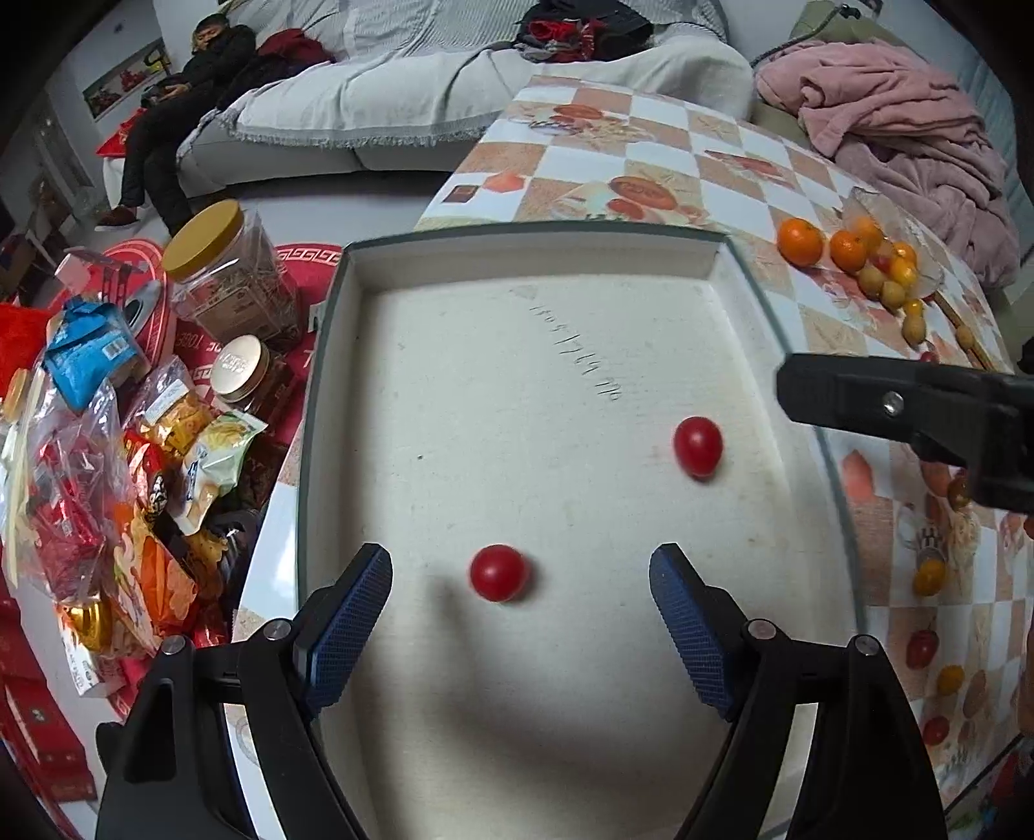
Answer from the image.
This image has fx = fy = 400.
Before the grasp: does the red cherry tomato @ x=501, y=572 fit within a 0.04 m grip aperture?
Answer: Yes.
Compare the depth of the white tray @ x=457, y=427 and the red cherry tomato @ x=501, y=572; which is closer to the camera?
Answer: The red cherry tomato.
